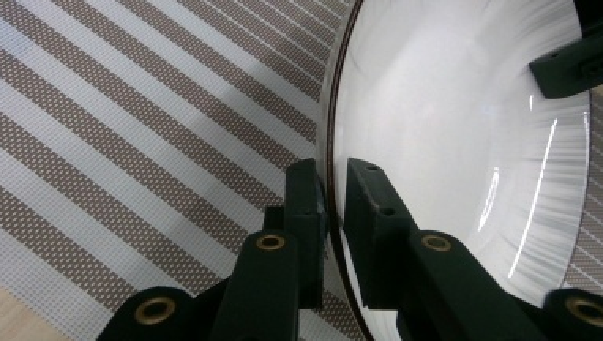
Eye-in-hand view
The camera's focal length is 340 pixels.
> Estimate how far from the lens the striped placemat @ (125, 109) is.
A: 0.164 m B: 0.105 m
A
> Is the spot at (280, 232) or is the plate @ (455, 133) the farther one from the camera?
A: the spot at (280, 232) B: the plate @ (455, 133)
B
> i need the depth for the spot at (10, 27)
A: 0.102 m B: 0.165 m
B
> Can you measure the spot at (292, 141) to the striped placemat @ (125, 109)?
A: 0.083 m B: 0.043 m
A
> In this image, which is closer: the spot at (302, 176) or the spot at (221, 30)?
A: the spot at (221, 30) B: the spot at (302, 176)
B
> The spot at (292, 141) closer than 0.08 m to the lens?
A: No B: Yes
A
